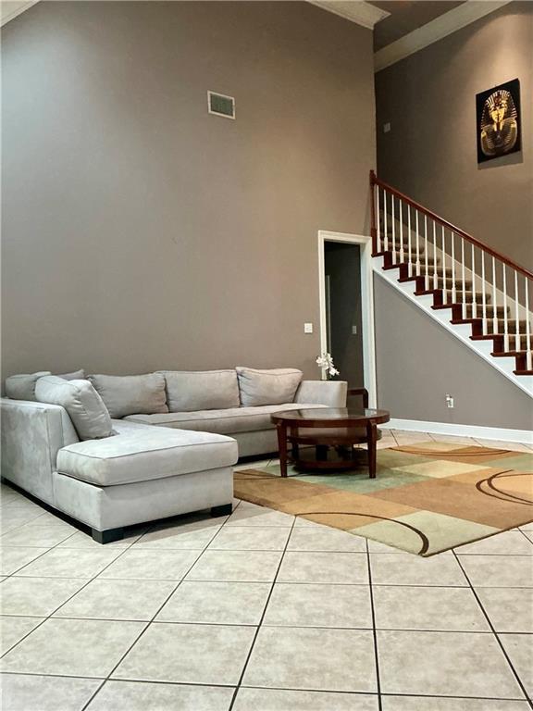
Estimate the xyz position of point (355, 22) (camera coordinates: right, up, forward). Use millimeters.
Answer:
(1154, 4300, 7566)

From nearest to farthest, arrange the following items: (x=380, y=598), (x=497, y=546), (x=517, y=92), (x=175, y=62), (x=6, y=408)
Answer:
1. (x=380, y=598)
2. (x=497, y=546)
3. (x=6, y=408)
4. (x=175, y=62)
5. (x=517, y=92)

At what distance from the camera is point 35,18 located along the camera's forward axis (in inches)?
197

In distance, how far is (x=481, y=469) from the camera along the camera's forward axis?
448 centimetres

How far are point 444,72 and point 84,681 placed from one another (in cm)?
838

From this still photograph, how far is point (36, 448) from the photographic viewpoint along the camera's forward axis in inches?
142

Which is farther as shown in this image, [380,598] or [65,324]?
[65,324]

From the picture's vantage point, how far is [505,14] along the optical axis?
711cm

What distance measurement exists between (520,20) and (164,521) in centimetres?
707

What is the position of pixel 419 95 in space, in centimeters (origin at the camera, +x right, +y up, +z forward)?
(217, 368, 830)

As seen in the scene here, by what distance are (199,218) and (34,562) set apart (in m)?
4.05

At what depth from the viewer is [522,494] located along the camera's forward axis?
3.70 metres

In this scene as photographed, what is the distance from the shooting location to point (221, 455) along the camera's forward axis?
3.40 metres

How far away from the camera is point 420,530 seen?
9.98 feet

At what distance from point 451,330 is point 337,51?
3812 mm

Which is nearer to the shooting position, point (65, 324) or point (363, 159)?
point (65, 324)

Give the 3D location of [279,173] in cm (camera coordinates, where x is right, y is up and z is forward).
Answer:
(15, 208, 671)

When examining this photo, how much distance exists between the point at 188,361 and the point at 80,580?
346 centimetres

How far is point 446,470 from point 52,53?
190 inches

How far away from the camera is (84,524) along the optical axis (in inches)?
129

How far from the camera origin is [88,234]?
5.25m

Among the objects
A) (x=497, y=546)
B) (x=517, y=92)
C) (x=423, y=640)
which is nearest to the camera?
(x=423, y=640)
